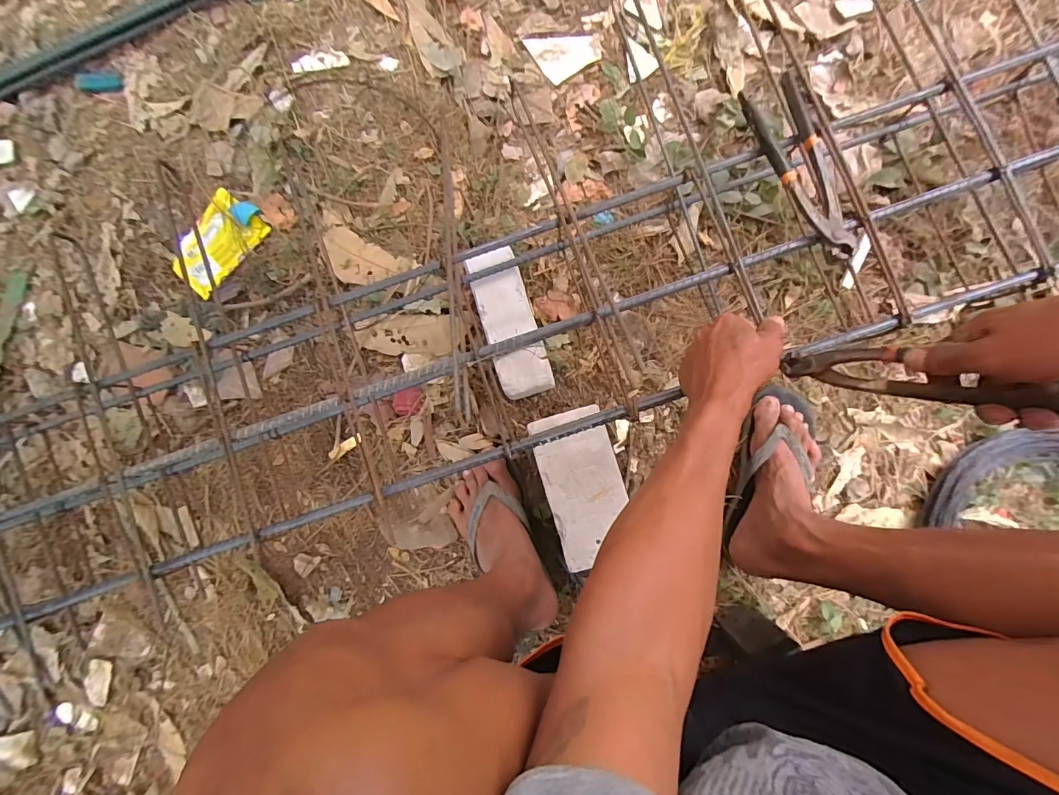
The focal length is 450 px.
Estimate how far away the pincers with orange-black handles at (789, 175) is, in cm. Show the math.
Edge pixels: (780, 78), (854, 252)
Real size ≈ 20.0 cm
Size in the image = √((854 - 780)² + (252 - 78)²) = 189 px
Distance = focal length · real size / size in the image = 450 · 20.0 / 189 = 47.6 cm
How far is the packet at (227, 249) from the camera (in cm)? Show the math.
Edge pixels: (251, 202), (181, 278)
Real size ≈ 15.2 cm
Size in the image = √((251 - 181)² + (278 - 202)²) = 103 px
Distance = focal length · real size / size in the image = 450 · 15.2 / 103 = 66.4 cm
